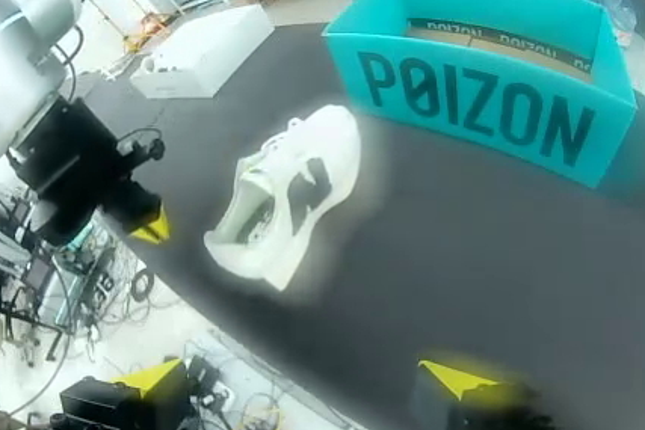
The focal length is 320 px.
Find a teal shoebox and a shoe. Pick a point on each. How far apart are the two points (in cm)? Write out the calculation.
Teal shoebox: at (505, 65), depth ≈ 24.6 cm
Shoe: at (304, 171), depth ≈ 37.6 cm
Offset across the image ≈ 23.6 cm
Depth offset = 37.6 - 24.6 = 13.0 cm
Straight-line distance = √(offset across the image² + depth offset²) = √(23.6² + 13.0²) = 26.9 cm
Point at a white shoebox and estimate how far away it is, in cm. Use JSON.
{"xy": [197, 59], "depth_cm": 62.6}
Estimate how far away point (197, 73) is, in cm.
62.7
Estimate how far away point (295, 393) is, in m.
1.015
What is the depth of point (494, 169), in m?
0.363
